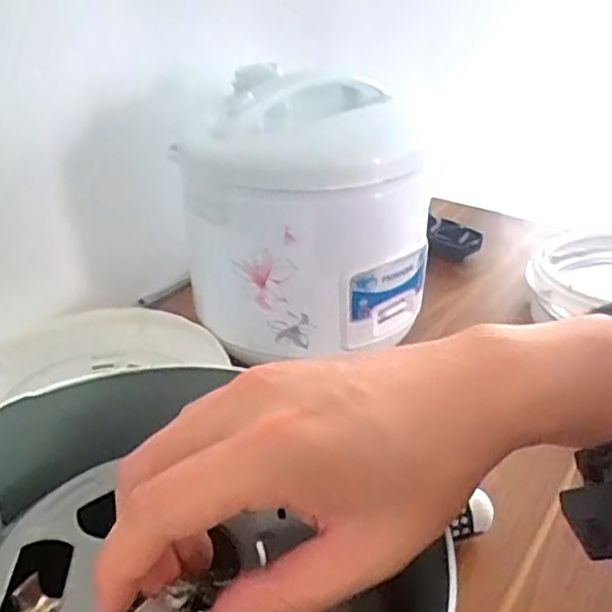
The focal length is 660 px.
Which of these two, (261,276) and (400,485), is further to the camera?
(261,276)

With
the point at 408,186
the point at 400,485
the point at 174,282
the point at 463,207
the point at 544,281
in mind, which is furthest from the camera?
the point at 463,207

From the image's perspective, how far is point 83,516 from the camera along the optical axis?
0.27 metres

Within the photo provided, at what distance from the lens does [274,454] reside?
0.668 feet

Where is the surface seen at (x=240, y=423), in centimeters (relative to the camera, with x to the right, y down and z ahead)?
(-2.1, 3.9, 21.5)

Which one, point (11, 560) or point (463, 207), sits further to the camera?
point (463, 207)

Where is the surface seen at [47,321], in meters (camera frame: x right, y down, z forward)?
(-0.233, 0.014, 0.591)

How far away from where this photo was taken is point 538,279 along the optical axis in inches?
24.85

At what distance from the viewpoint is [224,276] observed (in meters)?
0.52

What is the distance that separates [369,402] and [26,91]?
512 millimetres

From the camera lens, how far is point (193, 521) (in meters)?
0.20

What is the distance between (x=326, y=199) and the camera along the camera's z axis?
0.47 metres

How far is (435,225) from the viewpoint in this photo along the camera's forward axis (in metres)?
0.80

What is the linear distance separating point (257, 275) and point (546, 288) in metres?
0.28

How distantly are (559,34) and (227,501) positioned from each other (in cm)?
40.2

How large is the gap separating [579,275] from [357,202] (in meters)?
0.34

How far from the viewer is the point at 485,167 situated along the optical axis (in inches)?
32.57

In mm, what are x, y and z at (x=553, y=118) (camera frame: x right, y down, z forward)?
(242, -184, 642)

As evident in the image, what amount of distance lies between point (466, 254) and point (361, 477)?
602 mm

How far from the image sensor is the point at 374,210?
481mm

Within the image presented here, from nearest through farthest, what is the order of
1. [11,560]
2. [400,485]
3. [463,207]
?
[400,485] → [11,560] → [463,207]

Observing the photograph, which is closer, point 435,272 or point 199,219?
point 199,219

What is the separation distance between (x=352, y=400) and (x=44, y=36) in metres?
0.50
